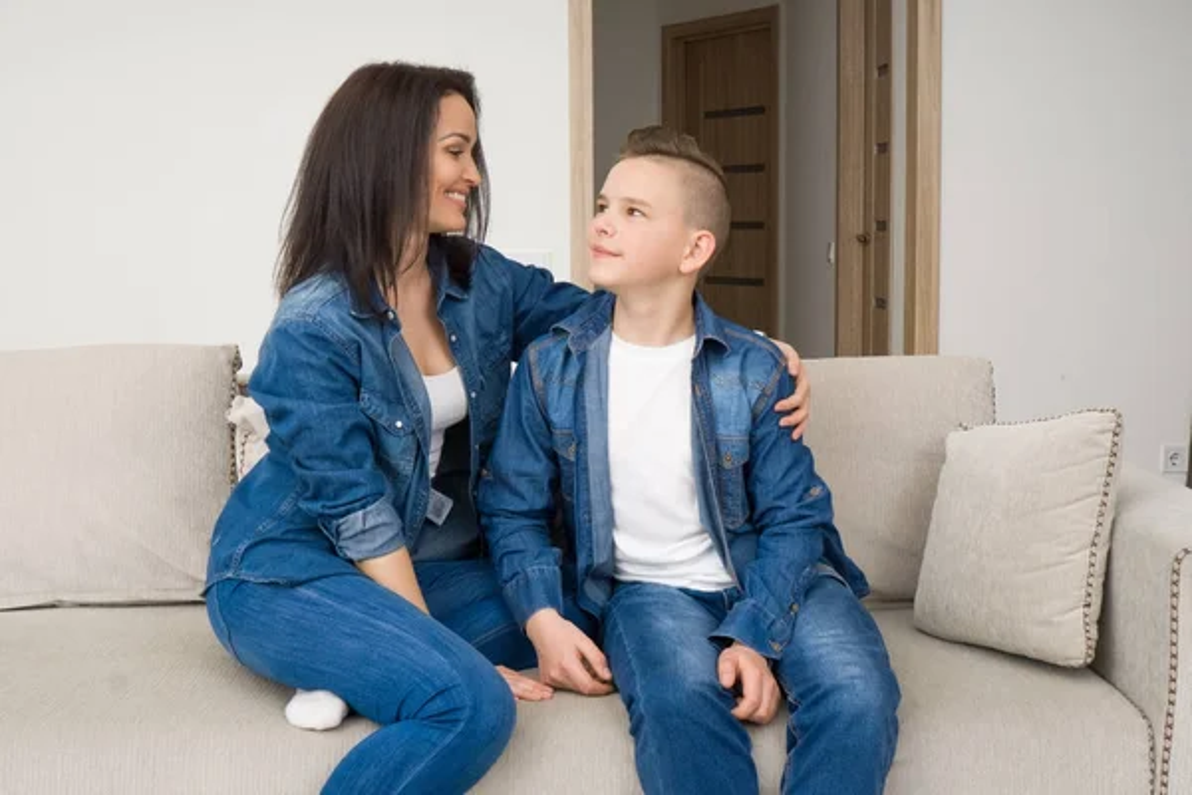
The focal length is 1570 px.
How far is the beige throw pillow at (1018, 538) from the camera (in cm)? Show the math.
Edges: (1060, 415), (1060, 667)
True span ≈ 34.0 cm
Span in pixels = 667 − 415 = 252 px
Depth = focal length × true span / span in pixels = 1570 × 34.0 / 252 = 211.8 cm
